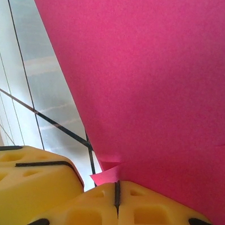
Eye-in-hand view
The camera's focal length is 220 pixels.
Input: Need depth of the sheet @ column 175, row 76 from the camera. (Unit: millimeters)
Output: The depth is 58 mm.
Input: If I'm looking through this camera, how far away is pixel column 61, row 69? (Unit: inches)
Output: About 5 in.
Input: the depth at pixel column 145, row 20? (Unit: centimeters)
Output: I'd say 6 cm.
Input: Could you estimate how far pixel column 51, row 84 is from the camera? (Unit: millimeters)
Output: It's about 142 mm away.
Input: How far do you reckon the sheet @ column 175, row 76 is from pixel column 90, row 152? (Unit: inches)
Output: The distance is about 3 in.
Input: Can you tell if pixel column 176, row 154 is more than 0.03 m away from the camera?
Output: yes
